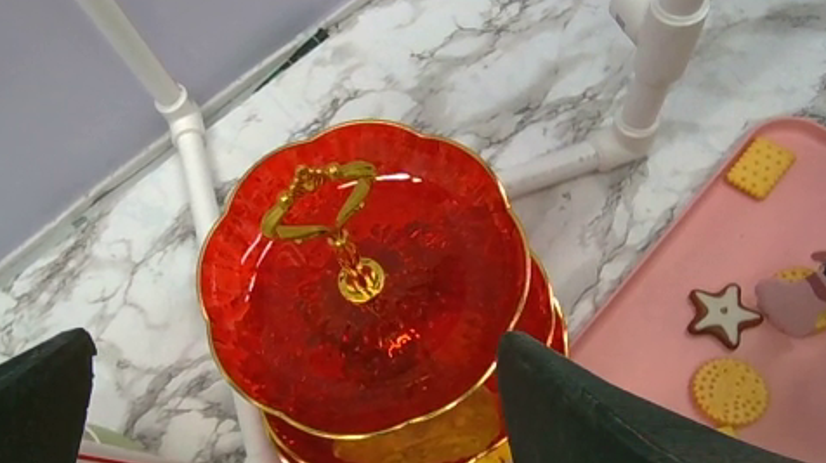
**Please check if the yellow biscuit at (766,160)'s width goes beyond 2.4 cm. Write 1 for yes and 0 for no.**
1

